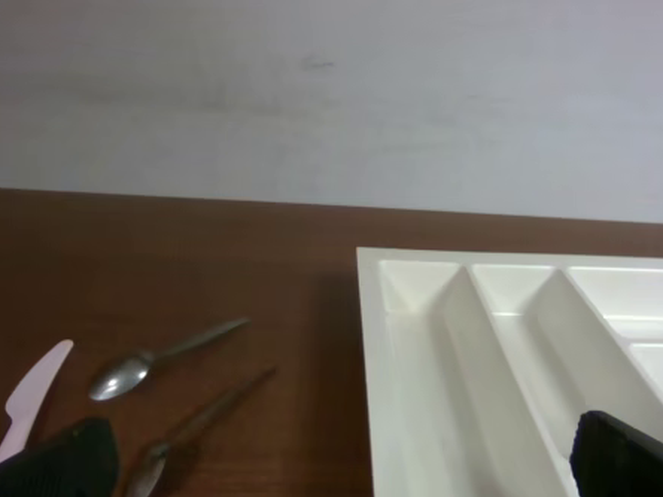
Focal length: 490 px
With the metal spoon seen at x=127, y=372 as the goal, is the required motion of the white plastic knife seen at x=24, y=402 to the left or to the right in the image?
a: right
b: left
a

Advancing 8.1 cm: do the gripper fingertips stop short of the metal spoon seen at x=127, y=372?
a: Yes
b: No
a

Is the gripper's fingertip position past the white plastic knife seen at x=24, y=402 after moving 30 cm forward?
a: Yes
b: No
a

